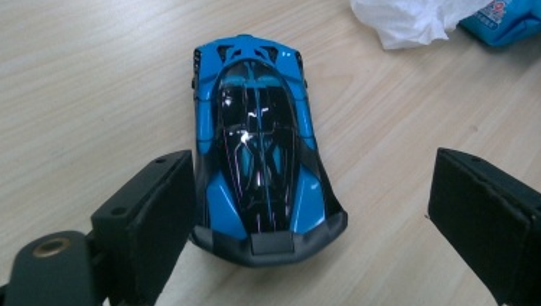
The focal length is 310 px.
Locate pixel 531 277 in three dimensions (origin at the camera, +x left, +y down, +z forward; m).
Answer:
(-0.055, 0.026, 0.063)

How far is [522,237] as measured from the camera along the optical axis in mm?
62

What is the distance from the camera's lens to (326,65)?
0.229 m

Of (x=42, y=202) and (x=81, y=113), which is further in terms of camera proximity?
(x=81, y=113)

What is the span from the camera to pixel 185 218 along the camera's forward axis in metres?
0.090

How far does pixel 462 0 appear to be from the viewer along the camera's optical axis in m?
0.229

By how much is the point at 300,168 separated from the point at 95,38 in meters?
0.171

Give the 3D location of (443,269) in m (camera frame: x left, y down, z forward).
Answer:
(-0.094, 0.063, 0.165)

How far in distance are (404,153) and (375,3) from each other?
0.389 ft

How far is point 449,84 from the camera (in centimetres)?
23.5

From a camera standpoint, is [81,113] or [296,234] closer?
[296,234]

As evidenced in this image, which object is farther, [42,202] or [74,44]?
[74,44]

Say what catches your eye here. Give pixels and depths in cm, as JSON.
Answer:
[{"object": "tissue", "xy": [410, 7], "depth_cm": 22.4}, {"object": "packet", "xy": [524, 2], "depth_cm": 22.9}]

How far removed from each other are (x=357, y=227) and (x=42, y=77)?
20.7cm

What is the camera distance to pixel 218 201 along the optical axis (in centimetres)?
13.9

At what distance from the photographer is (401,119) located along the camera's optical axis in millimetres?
213

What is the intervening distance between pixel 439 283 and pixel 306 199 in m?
0.088

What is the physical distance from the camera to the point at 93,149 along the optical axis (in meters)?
0.176
